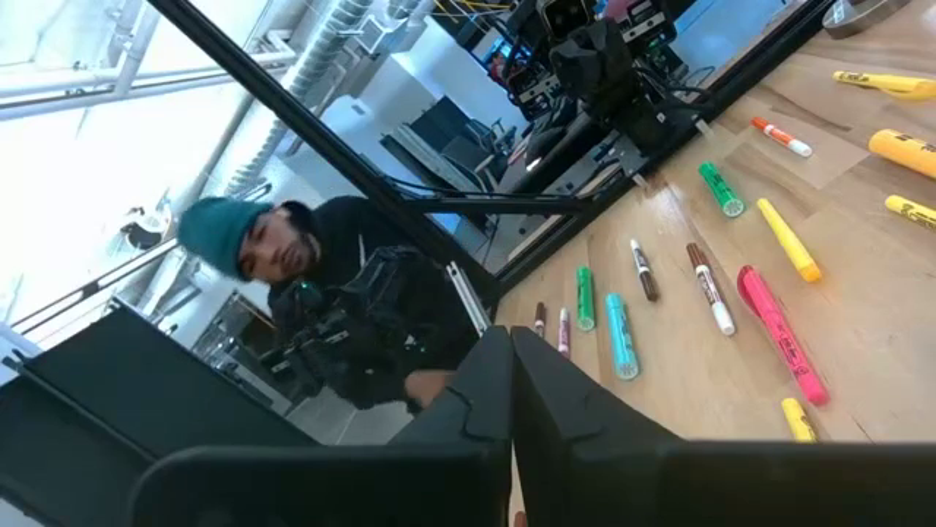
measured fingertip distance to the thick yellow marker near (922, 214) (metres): 0.320
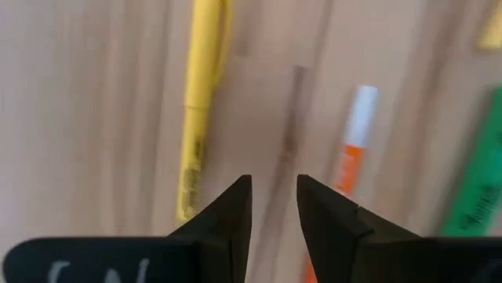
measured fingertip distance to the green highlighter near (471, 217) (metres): 0.112
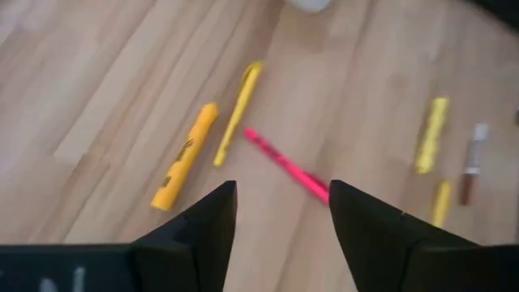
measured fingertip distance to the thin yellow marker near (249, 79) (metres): 0.222
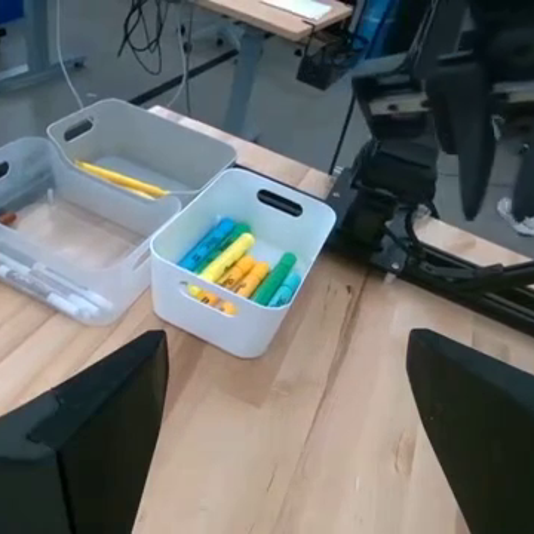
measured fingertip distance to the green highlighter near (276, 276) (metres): 0.416
